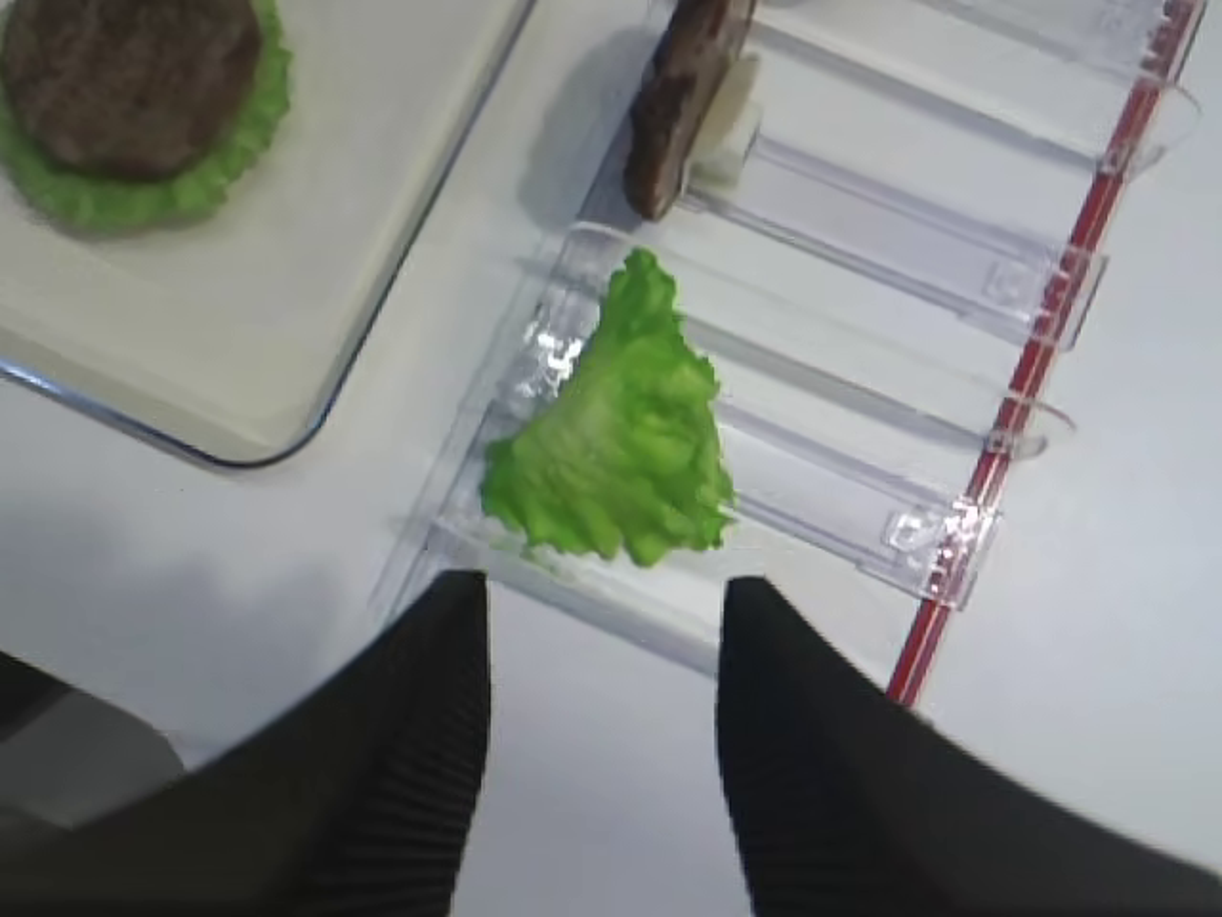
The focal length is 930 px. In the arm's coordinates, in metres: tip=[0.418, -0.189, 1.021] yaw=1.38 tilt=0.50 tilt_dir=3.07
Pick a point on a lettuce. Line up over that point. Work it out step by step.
Lettuce: pixel (615, 425)
Where the gripper would land: (645, 570)
Error right in the picture ~ -0.007 m
Error up in the picture ~ 0.043 m
Picture right, in the arm's axes = (cos(yaw), sin(yaw)) = (cos(1.38), sin(1.38)) = (0.190, 0.982)
Picture up, in the arm's axes = (-sin(yaw), cos(yaw)) = (-0.982, 0.190)
Move = error right * picture right + error up * picture up = -0.007 * (0.190, 0.982) + 0.043 * (-0.982, 0.190) = (-0.044, 0.001) m
Target = tip + move = (0.418, -0.189) + (-0.044, 0.001) = (0.374, -0.188) m
Distance to move = sqrt((-0.044)**2 + 0.001**2) = 0.044 m
Already lined up (within 0.02 m)? 0.044 >= 0.02, so no
